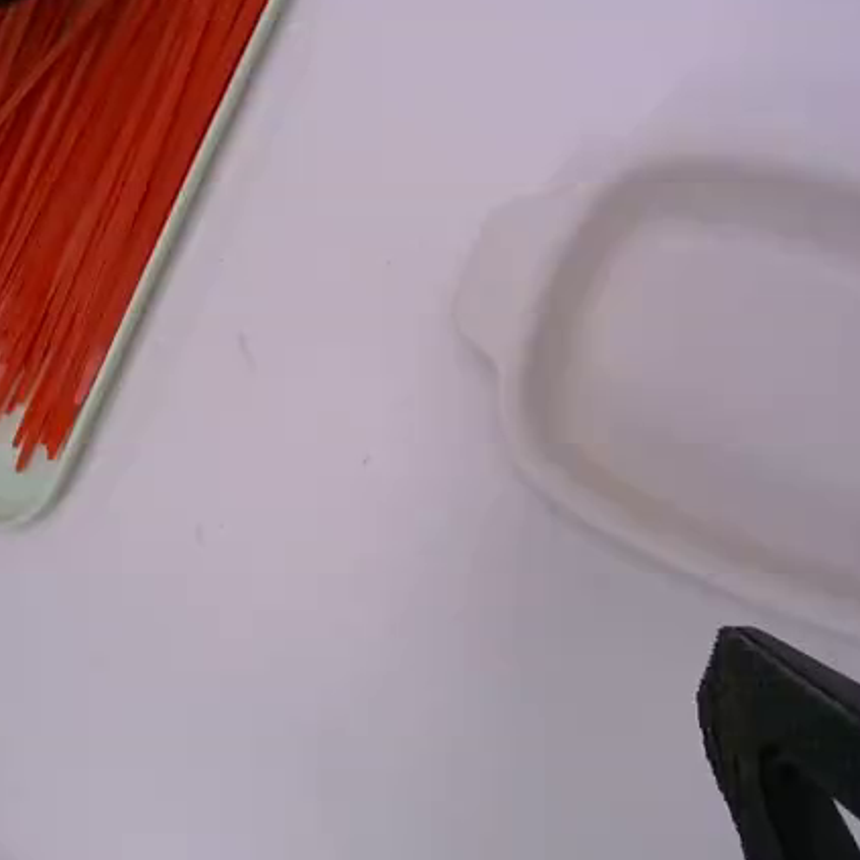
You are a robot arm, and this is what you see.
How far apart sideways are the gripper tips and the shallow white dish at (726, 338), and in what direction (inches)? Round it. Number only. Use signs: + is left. -6
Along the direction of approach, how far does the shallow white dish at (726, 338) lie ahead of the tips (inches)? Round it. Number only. 8
